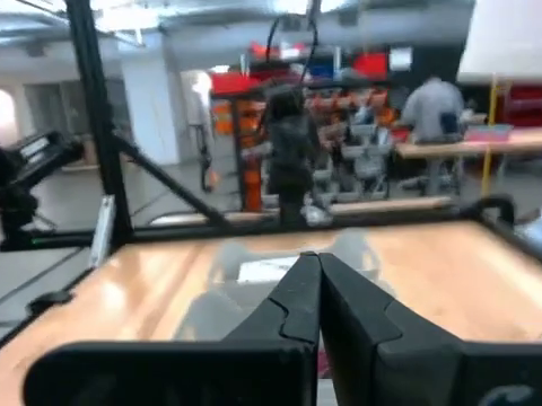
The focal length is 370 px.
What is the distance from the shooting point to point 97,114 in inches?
27.69

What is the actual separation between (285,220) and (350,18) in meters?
4.08

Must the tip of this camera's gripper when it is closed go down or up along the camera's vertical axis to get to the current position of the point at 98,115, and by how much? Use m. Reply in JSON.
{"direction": "up", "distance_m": 0.187}

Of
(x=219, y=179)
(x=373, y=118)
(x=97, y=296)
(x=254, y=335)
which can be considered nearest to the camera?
(x=254, y=335)

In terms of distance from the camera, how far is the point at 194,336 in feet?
1.17

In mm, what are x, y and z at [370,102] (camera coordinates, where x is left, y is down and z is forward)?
(-623, -628, 2253)

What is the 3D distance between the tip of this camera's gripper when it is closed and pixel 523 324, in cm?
41.4

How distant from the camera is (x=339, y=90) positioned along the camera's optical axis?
230.0 centimetres

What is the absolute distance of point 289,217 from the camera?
763 millimetres

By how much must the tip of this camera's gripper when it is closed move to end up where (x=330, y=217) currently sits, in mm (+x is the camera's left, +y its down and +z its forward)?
(-112, 11, 657)

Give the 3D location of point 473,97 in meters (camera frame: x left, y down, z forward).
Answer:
(-2.225, -1.158, 3.925)

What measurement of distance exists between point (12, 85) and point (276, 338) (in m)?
5.62

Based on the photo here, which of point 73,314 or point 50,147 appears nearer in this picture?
point 73,314

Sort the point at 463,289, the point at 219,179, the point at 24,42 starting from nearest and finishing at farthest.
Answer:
the point at 463,289
the point at 219,179
the point at 24,42

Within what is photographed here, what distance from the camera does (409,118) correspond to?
256.1 cm

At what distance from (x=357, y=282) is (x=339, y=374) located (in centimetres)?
2.1

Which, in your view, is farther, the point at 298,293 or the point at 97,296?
the point at 97,296

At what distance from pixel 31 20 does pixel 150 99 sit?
5.118 ft

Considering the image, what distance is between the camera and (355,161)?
2.38 metres

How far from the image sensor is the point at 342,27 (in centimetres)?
415.5

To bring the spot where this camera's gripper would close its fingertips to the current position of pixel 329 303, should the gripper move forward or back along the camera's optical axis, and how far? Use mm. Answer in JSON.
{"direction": "back", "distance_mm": 25}

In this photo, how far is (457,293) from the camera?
474mm

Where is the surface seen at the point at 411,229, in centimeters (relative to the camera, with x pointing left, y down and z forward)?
(-27.8, 5.2, 71.2)

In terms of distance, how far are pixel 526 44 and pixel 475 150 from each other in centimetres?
235.7

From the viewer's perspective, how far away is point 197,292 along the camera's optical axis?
0.54 m

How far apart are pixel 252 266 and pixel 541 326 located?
1.146 ft
